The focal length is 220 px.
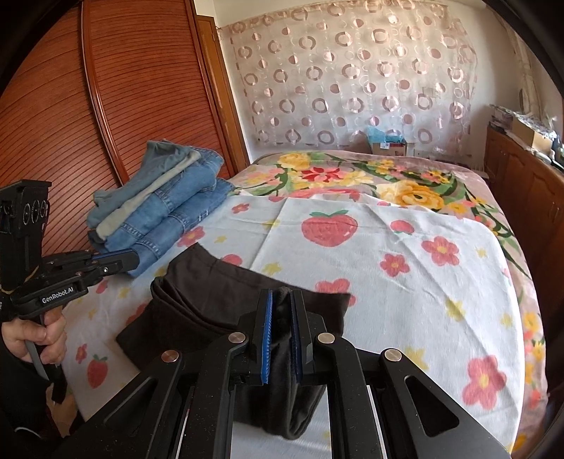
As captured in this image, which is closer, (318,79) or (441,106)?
(441,106)

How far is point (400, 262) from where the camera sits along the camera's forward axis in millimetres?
219

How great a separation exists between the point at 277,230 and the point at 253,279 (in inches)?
3.79

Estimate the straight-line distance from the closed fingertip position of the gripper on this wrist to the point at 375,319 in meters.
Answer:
0.10

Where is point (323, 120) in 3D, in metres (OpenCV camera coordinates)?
(0.386, -1.083, 1.718)

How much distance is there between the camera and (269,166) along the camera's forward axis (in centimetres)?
118.3

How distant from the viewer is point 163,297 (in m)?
0.18

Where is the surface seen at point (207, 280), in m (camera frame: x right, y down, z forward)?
(-0.084, 0.044, 0.241)

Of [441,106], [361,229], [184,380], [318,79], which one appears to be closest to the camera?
[184,380]

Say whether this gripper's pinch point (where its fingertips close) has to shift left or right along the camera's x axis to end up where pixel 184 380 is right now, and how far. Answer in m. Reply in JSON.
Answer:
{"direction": "left", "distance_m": 0.036}

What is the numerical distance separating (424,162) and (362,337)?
4.427ft

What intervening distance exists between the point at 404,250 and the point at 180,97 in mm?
1108

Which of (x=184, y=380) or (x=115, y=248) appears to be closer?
(x=184, y=380)

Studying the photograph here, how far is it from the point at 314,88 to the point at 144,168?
5.864 feet

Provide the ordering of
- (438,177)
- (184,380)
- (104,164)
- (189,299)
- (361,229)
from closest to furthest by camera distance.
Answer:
(184,380) → (189,299) → (361,229) → (104,164) → (438,177)

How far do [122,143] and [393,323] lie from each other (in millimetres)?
956

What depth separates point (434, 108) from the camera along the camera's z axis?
119.5cm

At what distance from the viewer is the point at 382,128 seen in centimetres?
153.3

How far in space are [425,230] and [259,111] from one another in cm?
211.0

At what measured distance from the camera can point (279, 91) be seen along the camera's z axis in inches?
65.95

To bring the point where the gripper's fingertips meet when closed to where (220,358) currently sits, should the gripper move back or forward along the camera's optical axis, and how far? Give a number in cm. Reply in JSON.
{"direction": "back", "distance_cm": 6.3}

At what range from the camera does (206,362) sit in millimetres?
63

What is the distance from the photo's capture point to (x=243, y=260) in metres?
0.27

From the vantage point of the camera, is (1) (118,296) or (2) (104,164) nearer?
(1) (118,296)

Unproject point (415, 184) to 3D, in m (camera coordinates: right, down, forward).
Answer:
(0.656, -0.277, 0.899)

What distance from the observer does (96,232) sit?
0.26 meters

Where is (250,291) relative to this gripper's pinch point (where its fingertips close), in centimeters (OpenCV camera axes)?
(-3.2, 1.4, 9.2)
